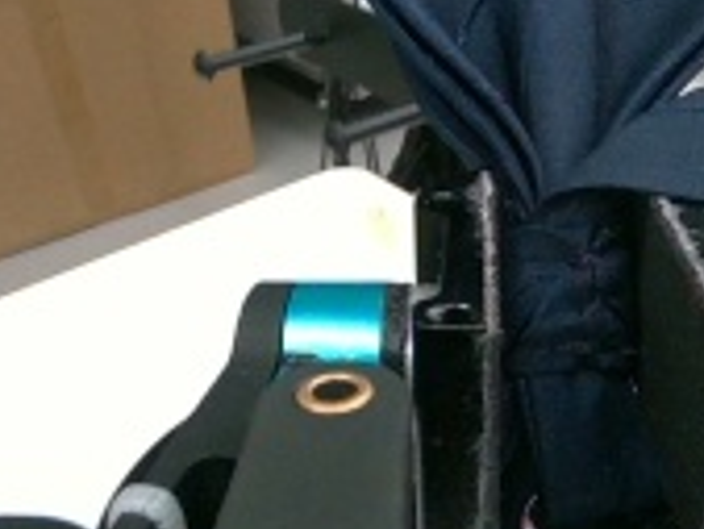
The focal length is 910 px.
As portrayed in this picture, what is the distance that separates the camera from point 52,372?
1.501 feet

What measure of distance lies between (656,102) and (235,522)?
79mm

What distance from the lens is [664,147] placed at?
10.7 cm

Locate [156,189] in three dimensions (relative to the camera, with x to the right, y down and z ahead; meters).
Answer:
(-0.396, -0.158, 1.935)

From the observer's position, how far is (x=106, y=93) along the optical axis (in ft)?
5.936

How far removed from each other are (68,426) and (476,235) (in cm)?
36.1

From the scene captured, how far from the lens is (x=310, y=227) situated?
559mm

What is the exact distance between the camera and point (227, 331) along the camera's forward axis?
0.470m

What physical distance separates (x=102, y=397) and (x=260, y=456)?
39.3 centimetres

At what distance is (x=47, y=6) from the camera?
66.76 inches

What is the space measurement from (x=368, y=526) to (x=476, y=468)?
2.9 cm

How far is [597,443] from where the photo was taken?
10.3cm

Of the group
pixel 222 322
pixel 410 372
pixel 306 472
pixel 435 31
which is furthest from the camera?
pixel 222 322

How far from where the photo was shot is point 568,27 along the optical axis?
0.109 meters

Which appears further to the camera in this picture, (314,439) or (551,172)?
(551,172)

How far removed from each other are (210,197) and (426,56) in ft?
6.197

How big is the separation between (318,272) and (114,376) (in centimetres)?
12.1

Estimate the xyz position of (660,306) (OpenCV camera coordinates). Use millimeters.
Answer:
(33, 4, 93)

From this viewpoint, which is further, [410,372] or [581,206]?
[581,206]

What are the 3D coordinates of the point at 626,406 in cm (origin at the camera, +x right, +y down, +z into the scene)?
(3.3, 1.7, 10.5)

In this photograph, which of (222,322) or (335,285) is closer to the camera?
(335,285)

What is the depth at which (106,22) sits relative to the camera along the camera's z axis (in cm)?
175.3

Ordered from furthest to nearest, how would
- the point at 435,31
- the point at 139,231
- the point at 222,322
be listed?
the point at 139,231
the point at 222,322
the point at 435,31
